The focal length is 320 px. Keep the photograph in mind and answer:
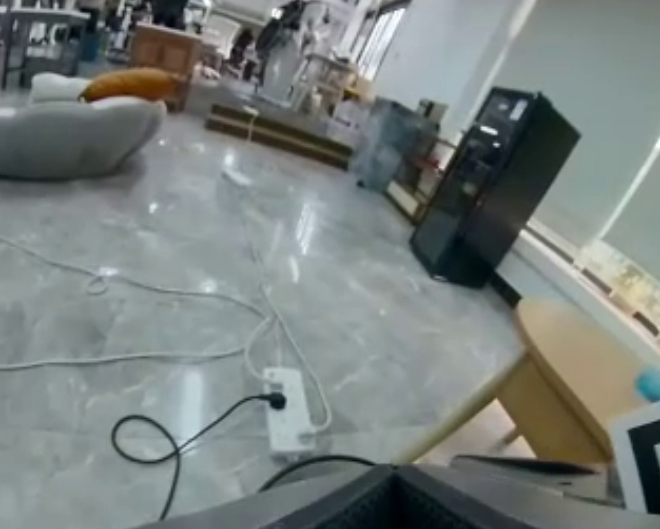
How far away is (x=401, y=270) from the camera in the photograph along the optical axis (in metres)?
1.560

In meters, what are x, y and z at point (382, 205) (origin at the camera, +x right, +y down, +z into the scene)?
(0.419, -0.486, 2.557)

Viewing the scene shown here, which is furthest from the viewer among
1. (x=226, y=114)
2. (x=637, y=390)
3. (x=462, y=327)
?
(x=226, y=114)

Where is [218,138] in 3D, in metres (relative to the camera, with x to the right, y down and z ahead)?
(-0.945, -1.062, 2.618)

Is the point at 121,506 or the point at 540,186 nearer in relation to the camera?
the point at 121,506

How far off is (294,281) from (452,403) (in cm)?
67.2

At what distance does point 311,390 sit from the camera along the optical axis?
2.402 feet

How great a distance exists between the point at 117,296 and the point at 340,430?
66.7cm

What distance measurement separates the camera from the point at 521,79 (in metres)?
2.136

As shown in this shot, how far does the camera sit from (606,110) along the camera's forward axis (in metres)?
1.442

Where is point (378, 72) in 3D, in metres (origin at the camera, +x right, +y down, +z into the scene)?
(0.634, -2.880, 4.426)

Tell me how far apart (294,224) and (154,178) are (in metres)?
0.728

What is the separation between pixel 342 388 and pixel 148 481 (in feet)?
1.581

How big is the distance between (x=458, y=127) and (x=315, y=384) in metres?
2.712

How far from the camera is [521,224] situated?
1.506m

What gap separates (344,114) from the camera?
11.024 feet

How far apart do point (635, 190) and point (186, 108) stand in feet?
12.617

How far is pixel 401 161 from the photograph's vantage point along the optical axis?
9.019 ft

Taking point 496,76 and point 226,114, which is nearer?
point 496,76

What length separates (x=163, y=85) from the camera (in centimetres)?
126.4

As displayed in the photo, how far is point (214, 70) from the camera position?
4.601 metres

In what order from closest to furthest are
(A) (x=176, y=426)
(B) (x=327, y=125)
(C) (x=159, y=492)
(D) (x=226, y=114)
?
(C) (x=159, y=492)
(A) (x=176, y=426)
(D) (x=226, y=114)
(B) (x=327, y=125)

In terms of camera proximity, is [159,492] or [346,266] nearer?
[159,492]
